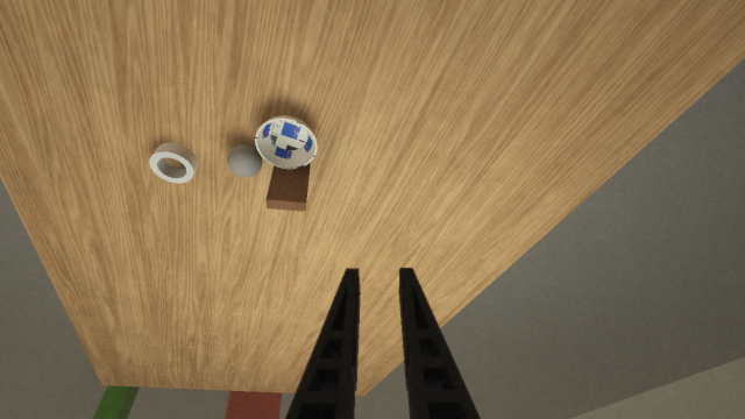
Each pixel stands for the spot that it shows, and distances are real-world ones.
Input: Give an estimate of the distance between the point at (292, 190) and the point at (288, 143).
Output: Around 0.06 m
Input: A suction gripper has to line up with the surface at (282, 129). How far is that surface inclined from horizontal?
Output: Around 0°
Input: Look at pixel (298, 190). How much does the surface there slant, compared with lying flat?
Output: Around 90°
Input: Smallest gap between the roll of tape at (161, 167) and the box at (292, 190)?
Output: Around 0.10 m
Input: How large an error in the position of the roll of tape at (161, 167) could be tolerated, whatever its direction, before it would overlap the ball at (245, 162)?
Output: Around 0.05 m
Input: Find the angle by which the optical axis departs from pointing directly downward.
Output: Around 45°
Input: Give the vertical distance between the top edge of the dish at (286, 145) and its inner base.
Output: Around 0.02 m
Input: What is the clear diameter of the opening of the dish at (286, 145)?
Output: Around 0.06 m
